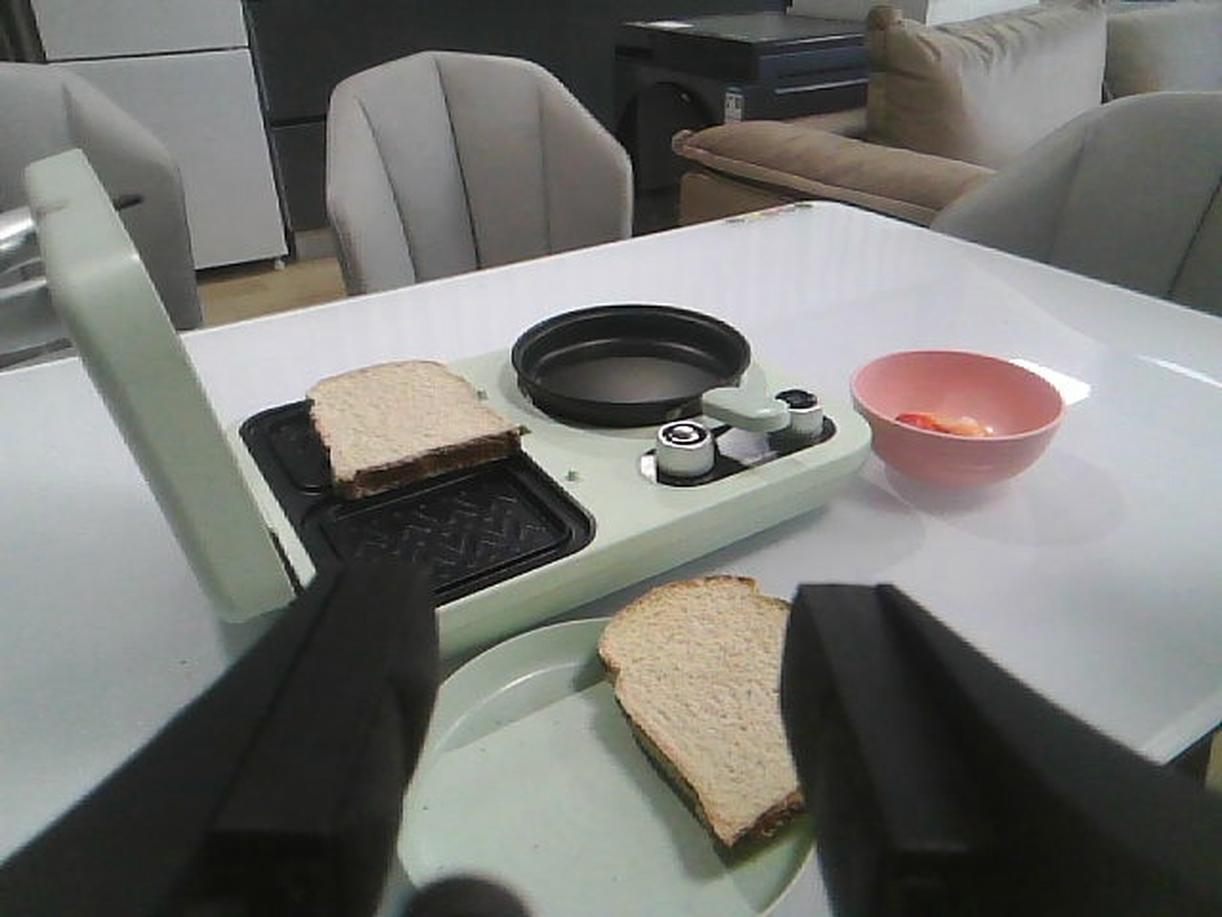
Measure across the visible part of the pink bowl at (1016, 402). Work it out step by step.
True size ≈ 12.3 cm
Edge pixels: (865, 417), (1060, 417)
Size in the image = 1060 - 865 = 195 px
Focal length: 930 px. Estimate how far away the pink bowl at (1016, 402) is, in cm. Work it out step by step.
Depth = focal length × true size / size in the image = 930 × 12.3 / 195 = 58.7 cm
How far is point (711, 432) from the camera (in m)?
0.569
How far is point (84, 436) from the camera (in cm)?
71.2
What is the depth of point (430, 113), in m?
1.432
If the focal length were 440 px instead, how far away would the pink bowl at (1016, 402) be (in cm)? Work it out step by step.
Depth = focal length × true size / size in the image = 440 × 12.3 / 195 = 27.8 cm
